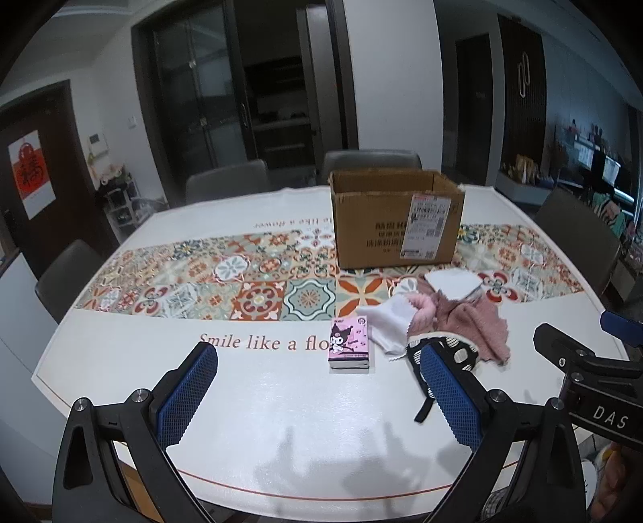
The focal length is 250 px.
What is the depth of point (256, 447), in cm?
23.7
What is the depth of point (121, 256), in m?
0.659
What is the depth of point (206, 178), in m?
0.865
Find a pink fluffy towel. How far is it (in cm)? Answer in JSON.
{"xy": [476, 320], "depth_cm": 28.6}
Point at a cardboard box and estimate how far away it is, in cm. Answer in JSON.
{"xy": [376, 222], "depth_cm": 39.6}
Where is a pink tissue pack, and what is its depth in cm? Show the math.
Pixel: (349, 334)
Opposite edges: (329, 342), (367, 342)
Size in pixels = 367 − 329 = 38 px
True size ≈ 5.0 cm
Distance = focal length × true size / size in pixels = 250 × 5.0 / 38 = 32.9 cm
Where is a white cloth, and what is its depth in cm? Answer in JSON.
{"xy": [389, 320], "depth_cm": 31.3}
